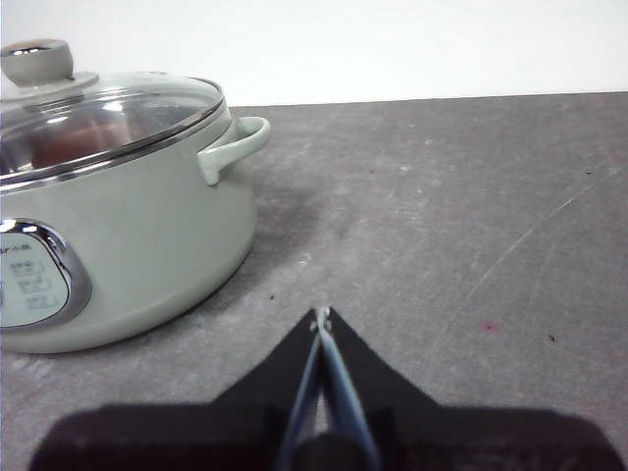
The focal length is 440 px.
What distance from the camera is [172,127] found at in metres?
0.28

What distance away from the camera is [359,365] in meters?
0.09

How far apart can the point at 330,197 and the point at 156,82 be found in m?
0.20

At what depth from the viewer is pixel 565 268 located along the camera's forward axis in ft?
1.10

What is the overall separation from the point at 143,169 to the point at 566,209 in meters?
0.36

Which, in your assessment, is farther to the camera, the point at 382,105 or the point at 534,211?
the point at 382,105

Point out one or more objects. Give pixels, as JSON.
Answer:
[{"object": "lid", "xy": [109, 117]}, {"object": "egg", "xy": [62, 146]}]

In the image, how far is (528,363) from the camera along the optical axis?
26.7cm

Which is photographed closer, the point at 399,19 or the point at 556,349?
the point at 556,349

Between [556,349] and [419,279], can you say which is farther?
[419,279]

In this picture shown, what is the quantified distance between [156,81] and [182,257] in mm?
163

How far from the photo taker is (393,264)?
367mm

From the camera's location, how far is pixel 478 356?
0.28 meters

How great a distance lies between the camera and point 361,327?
309mm

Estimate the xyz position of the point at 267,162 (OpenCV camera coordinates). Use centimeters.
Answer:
(-7.3, -9.6, 59.3)

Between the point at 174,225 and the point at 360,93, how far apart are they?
0.56 meters

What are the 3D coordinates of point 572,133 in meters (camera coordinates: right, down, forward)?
(0.307, -0.123, 0.545)

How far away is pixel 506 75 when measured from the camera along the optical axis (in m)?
0.69
